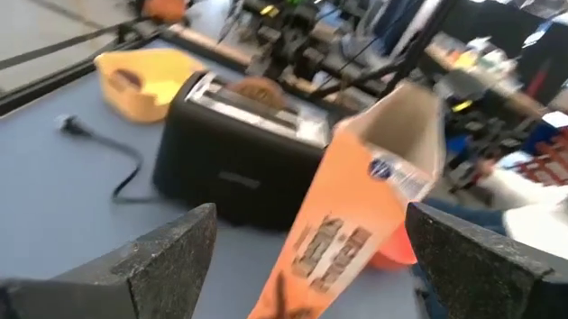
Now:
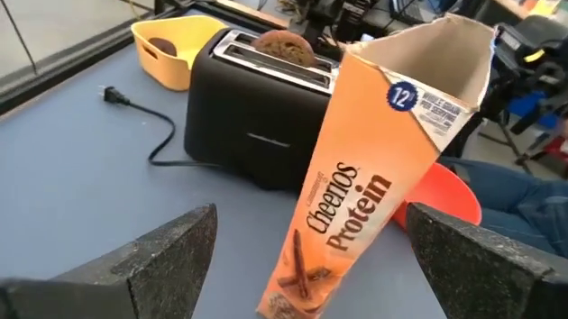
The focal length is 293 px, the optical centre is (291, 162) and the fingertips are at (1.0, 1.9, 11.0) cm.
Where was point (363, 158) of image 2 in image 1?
[348, 214]
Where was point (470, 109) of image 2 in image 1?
[432, 180]
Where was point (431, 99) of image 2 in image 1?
[402, 174]
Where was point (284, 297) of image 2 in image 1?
out of view
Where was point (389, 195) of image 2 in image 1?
[368, 243]
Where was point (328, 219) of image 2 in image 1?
[313, 263]
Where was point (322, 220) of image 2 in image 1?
[307, 264]
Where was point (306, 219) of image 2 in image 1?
[292, 263]
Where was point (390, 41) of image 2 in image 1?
[364, 114]
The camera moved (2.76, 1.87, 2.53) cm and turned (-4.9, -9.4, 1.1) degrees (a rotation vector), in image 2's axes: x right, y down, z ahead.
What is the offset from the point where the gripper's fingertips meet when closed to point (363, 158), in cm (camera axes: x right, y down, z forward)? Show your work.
Match in image 1: (348, 214)
Lens distortion: small
Without the rotation = (348, 214) rotated by (4.9, 9.4, -1.1) degrees = (400, 189)
Parallax in x = 400 - 363 = 37 px
Pixels from centre = 400 - 291 = 109 px
Depth = (focal length * move right - pixels from centre * move ahead) / parallax = (293 * 2.76 - 109 * 2.53) / 37 = (808.68 - 275.77) / 37 = 532.91 / 37 = 14.4 cm
Right of the camera = (x - centre x) * depth / focal length = (363 - 291) * 14.4 / 293 = 3.5 cm
Down from the camera = (y - centre y) * depth / focal length = (158 - 162) * 14.4 / 293 = -0.2 cm
Offset = (right, down, depth) - fingertips = (3.5, -0.2, 14.4) - (1.0, 1.9, 11.0) = (2.5, -2.1, 3.4) cm
If I closed now, would that point be between the fingertips? no
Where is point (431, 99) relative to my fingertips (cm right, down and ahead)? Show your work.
Match in image 1: (402, 174)
Lens distortion: small
Without the rotation = (402, 174) rotated by (4.9, 9.4, -1.1) degrees = (461, 146)
Parallax in y = 146 - 99 = 47 px
Pixels from centre = 146 - 162 = -16 px
Depth = (focal length * move down - pixels from centre * move ahead) / parallax = (293 * 1.87 - (-16) * 2.53) / 47 = (547.91 - (-40.48)) / 47 = 588.39 / 47 = 12.5 cm
Right of the camera = (x - centre x) * depth / focal length = (431 - 291) * 12.5 / 293 = 6.0 cm
Down from the camera = (y - centre y) * depth / focal length = (99 - 162) * 12.5 / 293 = -2.7 cm
Offset = (right, down, depth) - fingertips = (6.0, -2.7, 12.5) - (1.0, 1.9, 11.0) = (5.0, -4.6, 1.5) cm
If I closed now, would that point be between the fingertips? no
